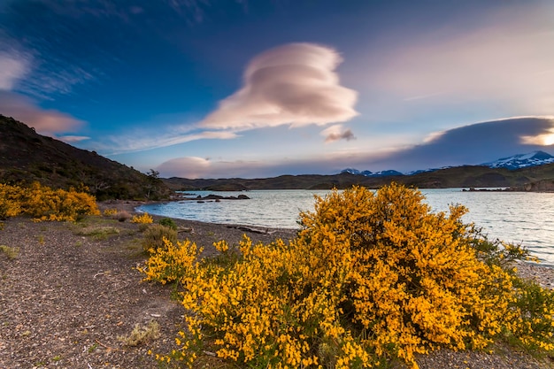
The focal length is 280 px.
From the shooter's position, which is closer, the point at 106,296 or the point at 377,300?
the point at 377,300

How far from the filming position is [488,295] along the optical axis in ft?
18.5

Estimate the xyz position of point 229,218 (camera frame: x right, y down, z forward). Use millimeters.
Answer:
(-6409, 4552, 37438)

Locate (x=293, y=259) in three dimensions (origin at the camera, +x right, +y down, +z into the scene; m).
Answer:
(0.32, 1.47, 5.40)

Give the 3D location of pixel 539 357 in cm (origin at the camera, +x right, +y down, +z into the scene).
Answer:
(480, 317, 505)

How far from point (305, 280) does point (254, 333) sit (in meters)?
1.57

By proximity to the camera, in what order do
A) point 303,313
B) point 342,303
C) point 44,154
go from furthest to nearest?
1. point 44,154
2. point 342,303
3. point 303,313

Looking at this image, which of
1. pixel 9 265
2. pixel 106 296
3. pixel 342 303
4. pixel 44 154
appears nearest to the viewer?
pixel 342 303

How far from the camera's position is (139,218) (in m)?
22.7

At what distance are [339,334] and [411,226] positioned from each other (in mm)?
2521

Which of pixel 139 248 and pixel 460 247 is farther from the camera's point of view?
pixel 139 248

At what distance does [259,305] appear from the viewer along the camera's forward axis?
4.50m

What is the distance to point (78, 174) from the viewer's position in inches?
2114

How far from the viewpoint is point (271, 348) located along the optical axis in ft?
12.6

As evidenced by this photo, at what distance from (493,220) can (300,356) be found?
35.2m

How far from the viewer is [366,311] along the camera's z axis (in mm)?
4797

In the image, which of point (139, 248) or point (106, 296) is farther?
point (139, 248)

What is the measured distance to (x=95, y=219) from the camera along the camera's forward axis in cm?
2089

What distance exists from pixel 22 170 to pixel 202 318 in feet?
172

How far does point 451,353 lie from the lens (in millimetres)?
4824

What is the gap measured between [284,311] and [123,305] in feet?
13.9

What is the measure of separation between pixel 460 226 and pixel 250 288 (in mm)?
5275

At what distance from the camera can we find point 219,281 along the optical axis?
17.6 feet
